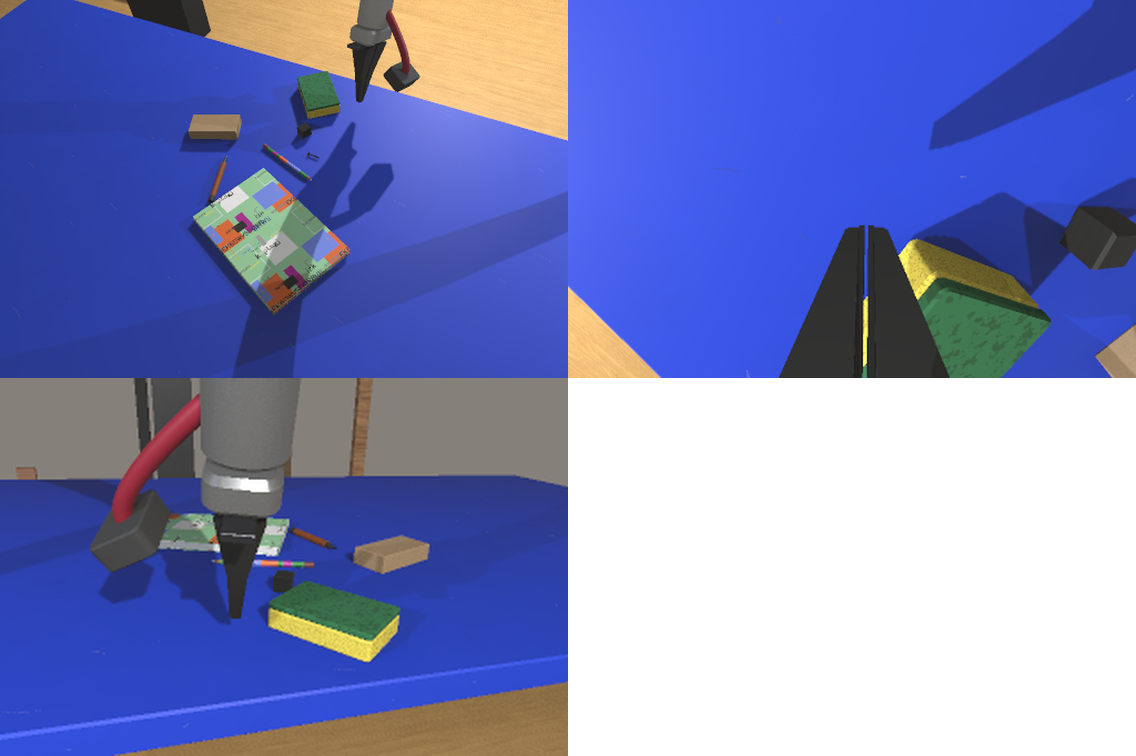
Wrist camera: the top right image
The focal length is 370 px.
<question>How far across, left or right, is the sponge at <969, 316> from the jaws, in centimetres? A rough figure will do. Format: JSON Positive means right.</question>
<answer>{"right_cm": 4}</answer>
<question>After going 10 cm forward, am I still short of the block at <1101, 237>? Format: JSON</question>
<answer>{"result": false}</answer>
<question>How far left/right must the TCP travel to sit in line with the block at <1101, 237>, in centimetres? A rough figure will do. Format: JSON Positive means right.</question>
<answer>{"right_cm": 10}</answer>
